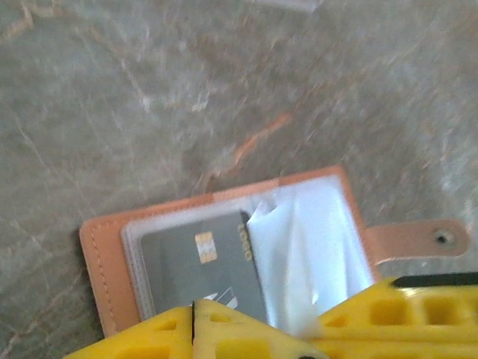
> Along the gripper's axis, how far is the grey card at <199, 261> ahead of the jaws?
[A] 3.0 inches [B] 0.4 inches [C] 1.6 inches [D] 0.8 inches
C
